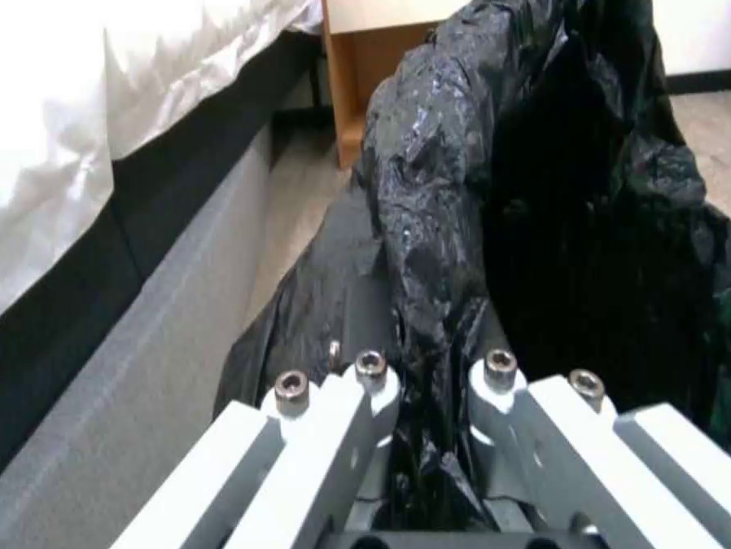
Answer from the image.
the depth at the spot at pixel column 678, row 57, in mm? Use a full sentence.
The z-distance from the camera to the spot at pixel column 678, row 57 is 1127 millimeters.
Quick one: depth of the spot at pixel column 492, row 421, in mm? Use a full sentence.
The spot at pixel column 492, row 421 sits 94 millimeters from the camera.
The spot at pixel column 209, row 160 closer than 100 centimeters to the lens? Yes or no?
Yes.
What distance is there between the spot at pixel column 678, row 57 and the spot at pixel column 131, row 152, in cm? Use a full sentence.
From the spot at pixel column 678, row 57 to the spot at pixel column 131, row 152 it is 141.0 centimeters.
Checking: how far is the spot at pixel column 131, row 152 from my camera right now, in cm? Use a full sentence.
The spot at pixel column 131, row 152 sits 44.3 centimeters from the camera.
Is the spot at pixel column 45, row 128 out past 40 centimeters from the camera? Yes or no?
No.
